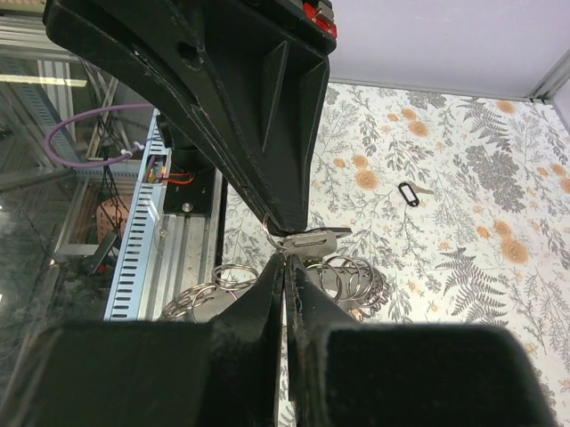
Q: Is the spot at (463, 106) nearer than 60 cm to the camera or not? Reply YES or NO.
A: NO.
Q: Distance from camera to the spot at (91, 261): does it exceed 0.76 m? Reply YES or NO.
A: NO.
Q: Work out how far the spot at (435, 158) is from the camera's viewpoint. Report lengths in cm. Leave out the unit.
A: 64.2
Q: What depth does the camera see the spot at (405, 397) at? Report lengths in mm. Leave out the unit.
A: 30
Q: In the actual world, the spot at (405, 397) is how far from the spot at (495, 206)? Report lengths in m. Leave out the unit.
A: 0.674
